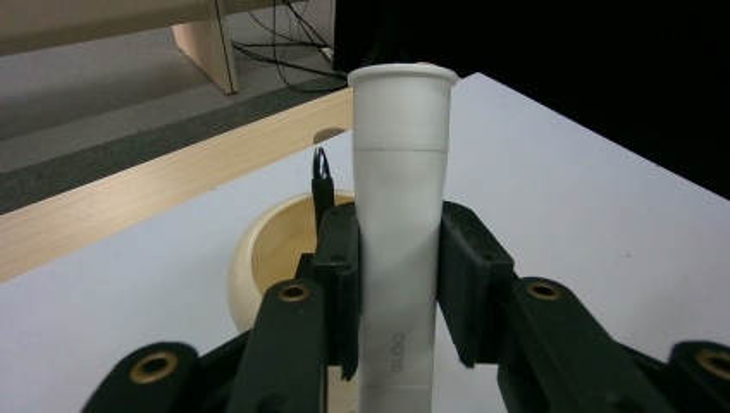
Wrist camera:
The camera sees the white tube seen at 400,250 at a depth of 9 cm.
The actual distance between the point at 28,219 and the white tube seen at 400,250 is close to 38 cm.
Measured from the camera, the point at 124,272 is 27 cm away.
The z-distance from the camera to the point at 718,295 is 30 cm.
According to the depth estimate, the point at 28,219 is 32 cm from the camera.
